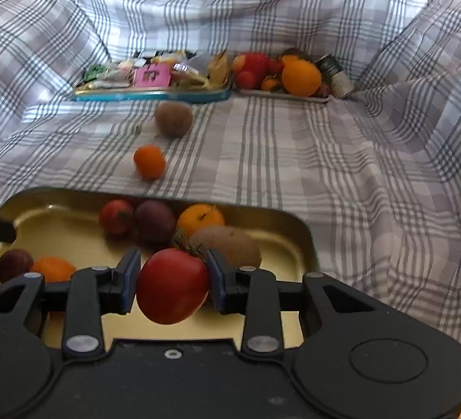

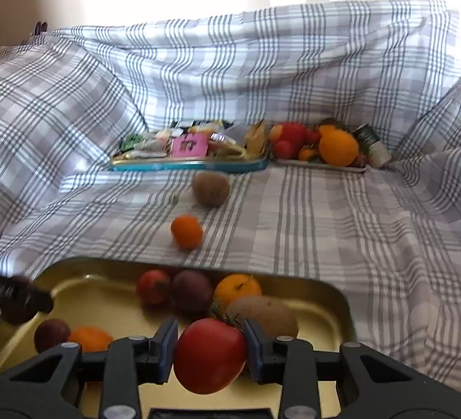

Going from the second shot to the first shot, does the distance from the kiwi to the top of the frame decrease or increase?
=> decrease
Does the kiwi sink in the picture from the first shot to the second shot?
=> yes
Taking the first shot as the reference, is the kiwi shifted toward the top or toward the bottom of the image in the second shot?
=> toward the bottom
